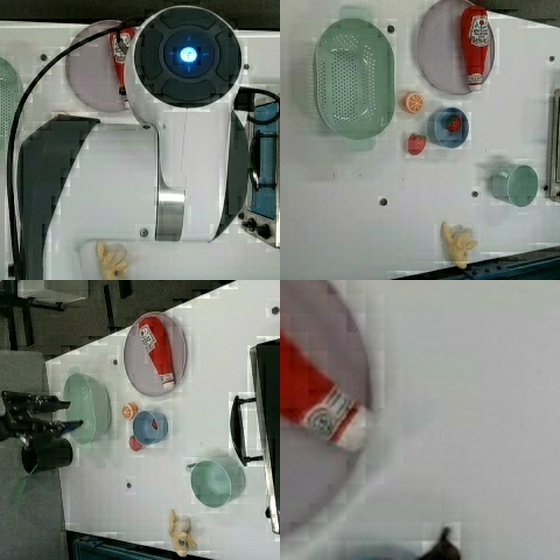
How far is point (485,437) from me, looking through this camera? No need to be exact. 0.54 m.
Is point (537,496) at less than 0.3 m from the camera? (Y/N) N.
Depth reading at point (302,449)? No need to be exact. 0.53 m.
